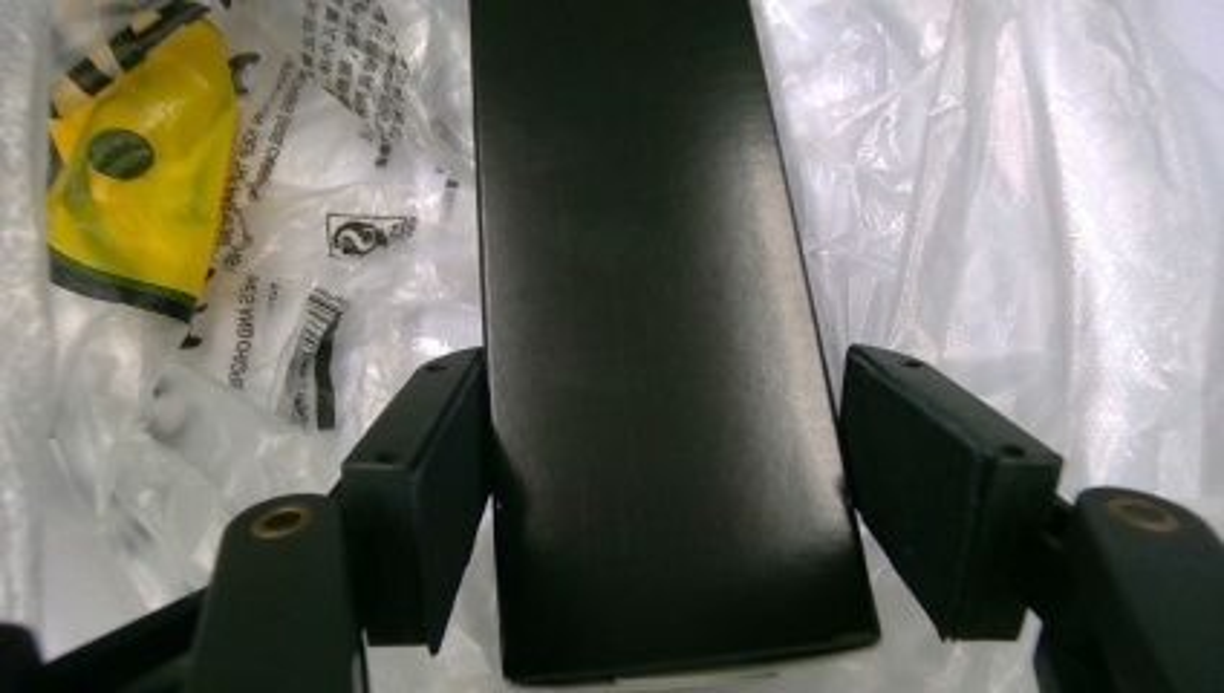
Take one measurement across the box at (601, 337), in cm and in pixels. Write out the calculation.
True size ≈ 4.2 cm
Endpoints: (485, 344), (814, 327)
Size in the image = sqrt((814 - 485)^2 + (344 - 327)^2) = 329 px
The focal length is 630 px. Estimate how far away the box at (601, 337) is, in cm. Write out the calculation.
Distance = focal length * true size / size in the image = 630 * 4.2 / 329 = 8.0 cm
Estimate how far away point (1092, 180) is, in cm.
15.0
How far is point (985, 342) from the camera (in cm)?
14.4
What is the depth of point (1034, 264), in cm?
14.8
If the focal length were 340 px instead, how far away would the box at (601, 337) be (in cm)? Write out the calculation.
Distance = focal length * true size / size in the image = 340 * 4.2 / 329 = 4.3 cm
